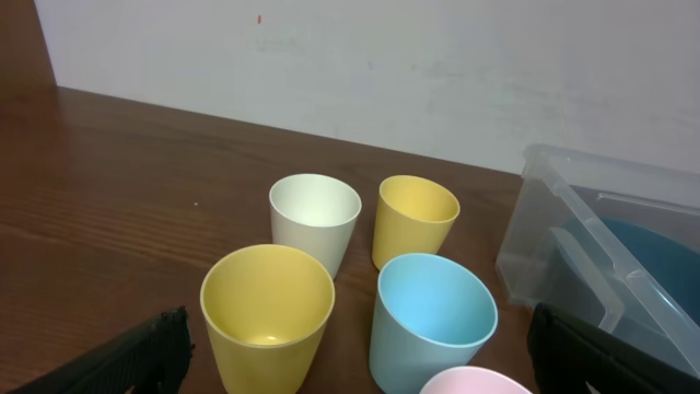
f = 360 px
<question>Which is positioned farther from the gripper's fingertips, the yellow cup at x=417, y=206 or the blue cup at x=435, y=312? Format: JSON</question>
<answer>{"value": "yellow cup"}</answer>
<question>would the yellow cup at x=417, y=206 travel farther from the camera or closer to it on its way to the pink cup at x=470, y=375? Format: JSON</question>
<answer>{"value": "closer"}</answer>
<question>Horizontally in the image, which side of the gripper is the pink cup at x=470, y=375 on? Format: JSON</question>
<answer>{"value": "right"}</answer>
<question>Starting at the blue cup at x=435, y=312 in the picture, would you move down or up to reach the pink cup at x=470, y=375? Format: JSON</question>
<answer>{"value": "down"}</answer>
